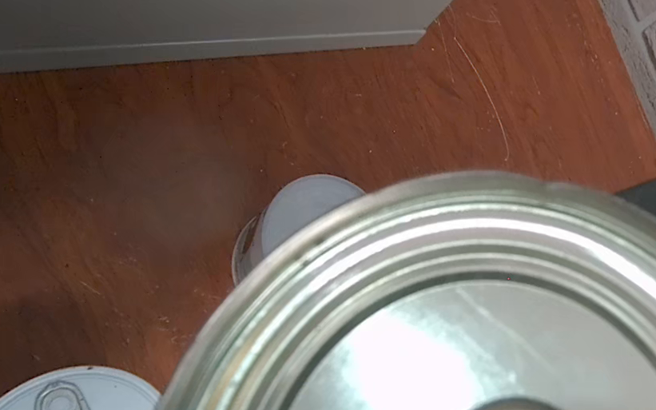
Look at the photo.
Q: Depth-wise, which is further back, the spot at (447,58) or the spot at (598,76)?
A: The spot at (598,76)
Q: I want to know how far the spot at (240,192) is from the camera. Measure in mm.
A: 372 mm
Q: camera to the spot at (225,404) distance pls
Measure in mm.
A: 76 mm
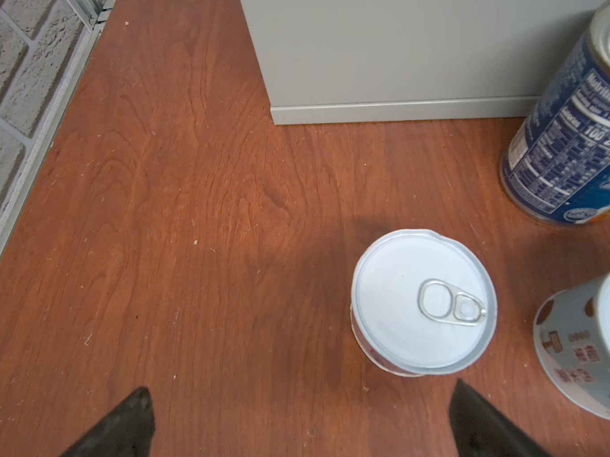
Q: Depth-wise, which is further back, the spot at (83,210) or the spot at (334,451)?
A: The spot at (83,210)
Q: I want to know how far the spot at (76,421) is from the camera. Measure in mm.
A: 224 mm
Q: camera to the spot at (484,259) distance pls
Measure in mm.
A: 228 mm
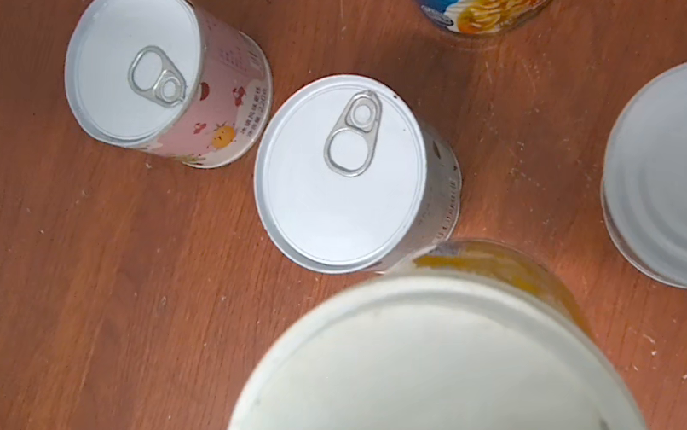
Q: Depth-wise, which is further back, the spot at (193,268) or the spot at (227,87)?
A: The spot at (193,268)
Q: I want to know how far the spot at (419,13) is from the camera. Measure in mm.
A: 291 mm
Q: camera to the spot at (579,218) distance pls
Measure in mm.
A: 250 mm
